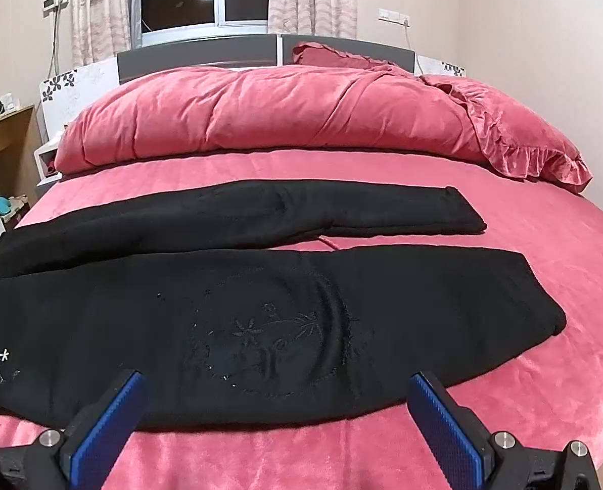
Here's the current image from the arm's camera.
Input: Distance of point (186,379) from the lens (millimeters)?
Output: 213 mm
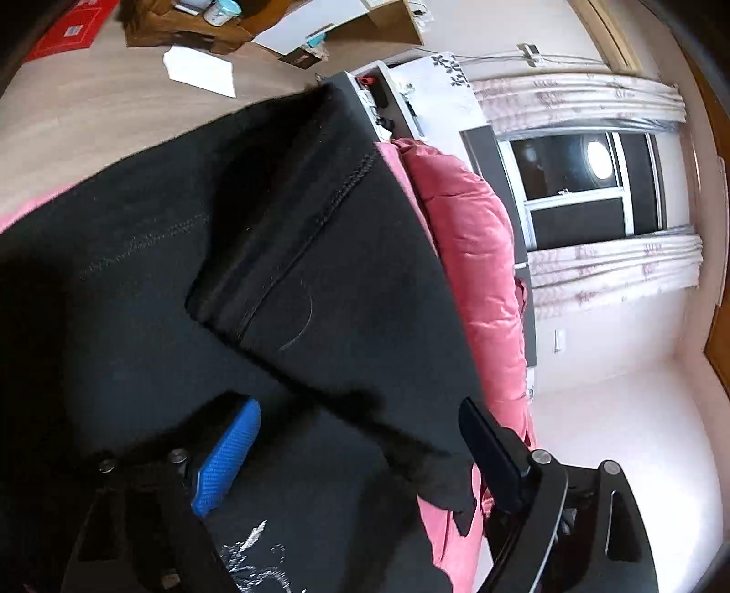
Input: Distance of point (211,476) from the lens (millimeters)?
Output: 67 mm
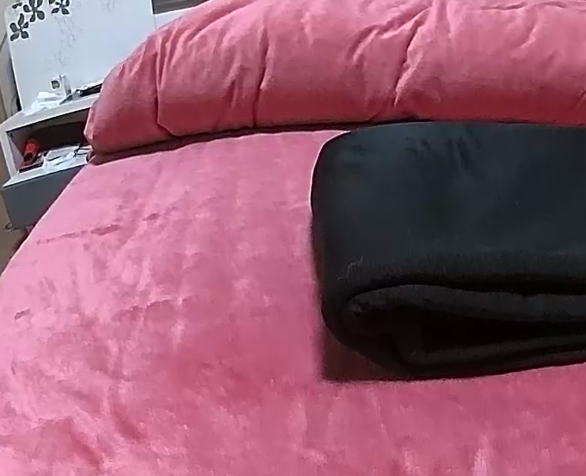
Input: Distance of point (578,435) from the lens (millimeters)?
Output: 223 mm
